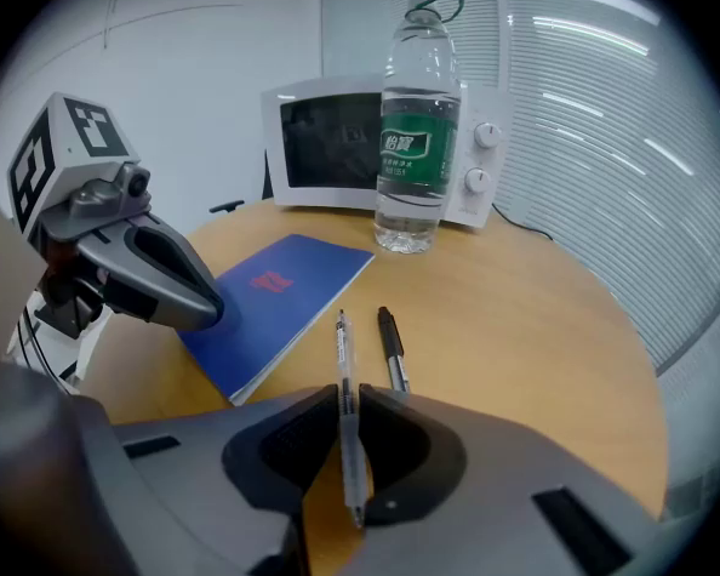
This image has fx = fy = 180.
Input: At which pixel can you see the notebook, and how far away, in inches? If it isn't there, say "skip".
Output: (274, 303), 6.3 inches
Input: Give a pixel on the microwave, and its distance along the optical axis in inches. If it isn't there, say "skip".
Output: (326, 146), 10.9 inches
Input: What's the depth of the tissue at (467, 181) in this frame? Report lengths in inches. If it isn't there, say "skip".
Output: skip
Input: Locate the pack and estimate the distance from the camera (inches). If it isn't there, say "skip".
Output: skip
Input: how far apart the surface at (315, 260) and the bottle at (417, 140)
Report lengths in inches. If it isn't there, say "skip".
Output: about 6.8 inches
